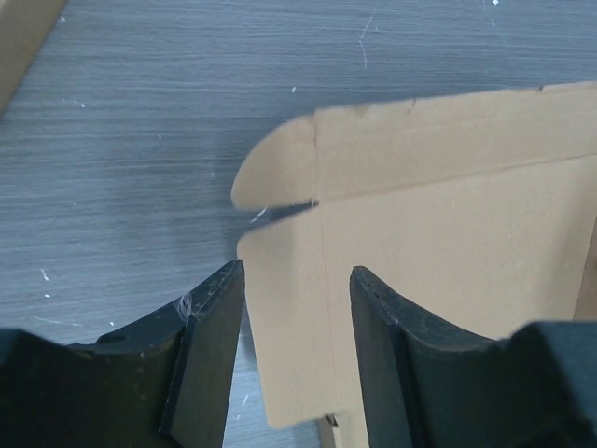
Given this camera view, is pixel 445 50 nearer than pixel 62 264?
No

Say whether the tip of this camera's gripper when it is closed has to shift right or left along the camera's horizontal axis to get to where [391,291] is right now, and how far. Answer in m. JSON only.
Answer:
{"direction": "right", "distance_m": 0.030}

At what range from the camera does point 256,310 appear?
24.2 centimetres

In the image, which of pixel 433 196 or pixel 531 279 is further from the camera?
pixel 531 279

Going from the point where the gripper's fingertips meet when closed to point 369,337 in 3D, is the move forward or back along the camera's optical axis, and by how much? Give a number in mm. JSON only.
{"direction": "back", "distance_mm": 43}

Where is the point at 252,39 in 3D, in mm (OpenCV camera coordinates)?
(-44, -174, 339)

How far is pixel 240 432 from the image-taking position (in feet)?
1.104

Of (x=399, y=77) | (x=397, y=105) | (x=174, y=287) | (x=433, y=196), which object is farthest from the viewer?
(x=399, y=77)

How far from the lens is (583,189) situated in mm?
288

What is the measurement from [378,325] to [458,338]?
0.080 feet

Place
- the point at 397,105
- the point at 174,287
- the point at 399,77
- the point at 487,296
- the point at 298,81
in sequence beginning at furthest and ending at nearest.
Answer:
the point at 399,77 > the point at 298,81 > the point at 174,287 > the point at 487,296 > the point at 397,105

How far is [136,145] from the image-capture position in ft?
1.035

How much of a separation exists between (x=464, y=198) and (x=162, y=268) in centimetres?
25.2

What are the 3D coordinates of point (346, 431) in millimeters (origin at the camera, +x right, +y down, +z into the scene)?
(42, 184, 324)

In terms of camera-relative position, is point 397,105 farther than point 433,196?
No

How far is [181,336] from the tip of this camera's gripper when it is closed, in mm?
76

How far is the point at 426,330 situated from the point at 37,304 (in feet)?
1.080

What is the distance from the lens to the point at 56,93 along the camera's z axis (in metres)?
0.300

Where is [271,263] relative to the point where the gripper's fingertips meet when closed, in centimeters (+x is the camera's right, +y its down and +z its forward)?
(-1.5, 0.8, 8.6)

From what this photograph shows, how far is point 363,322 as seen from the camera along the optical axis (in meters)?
0.117

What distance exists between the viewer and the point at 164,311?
95 mm

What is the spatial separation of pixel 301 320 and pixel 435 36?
33.0 cm

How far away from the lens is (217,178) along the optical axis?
33.2 centimetres

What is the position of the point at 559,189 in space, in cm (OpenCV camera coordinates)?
(20.3, -2.8, 28.2)

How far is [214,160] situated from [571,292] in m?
0.344

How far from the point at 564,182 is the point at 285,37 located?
0.890 feet

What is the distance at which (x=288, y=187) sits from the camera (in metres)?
0.218
